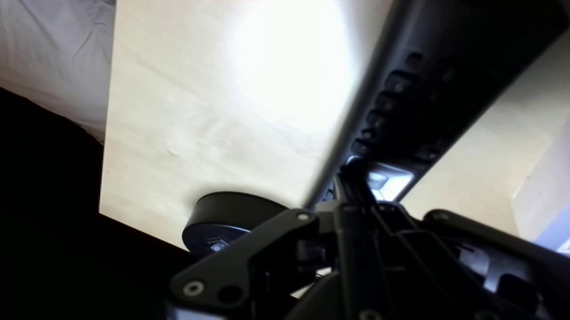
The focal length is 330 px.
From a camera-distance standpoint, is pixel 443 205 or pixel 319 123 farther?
pixel 443 205

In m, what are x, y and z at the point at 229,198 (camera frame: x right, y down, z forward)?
(-0.046, 0.029, 0.261)

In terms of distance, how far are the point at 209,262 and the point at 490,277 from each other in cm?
8.9

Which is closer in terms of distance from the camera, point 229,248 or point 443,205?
point 229,248

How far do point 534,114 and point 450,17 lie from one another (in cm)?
7.9

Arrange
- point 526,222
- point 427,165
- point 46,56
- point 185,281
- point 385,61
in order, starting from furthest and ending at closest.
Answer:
point 46,56
point 526,222
point 427,165
point 385,61
point 185,281

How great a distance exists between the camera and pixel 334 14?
13.5 centimetres

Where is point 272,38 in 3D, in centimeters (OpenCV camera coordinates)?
(-0.7, -5.7, 15.1)

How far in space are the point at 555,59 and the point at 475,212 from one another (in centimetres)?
11.0

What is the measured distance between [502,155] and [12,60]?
91.9cm

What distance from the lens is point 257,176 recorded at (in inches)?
9.38

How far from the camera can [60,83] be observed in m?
0.729

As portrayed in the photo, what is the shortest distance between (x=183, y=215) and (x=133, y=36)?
0.644 feet

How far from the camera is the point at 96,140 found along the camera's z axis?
1.111 m

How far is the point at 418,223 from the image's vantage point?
12.4cm

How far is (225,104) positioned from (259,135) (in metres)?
0.028

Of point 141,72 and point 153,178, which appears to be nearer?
point 141,72

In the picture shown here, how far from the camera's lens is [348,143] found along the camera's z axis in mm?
153

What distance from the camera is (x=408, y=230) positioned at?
0.106 metres

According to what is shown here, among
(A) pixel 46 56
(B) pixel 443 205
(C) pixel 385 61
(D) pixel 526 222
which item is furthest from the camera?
(A) pixel 46 56

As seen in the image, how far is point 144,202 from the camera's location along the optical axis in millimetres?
321

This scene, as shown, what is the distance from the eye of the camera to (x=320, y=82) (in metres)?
0.162

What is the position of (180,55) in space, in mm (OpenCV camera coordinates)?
(-56, -56, 171)
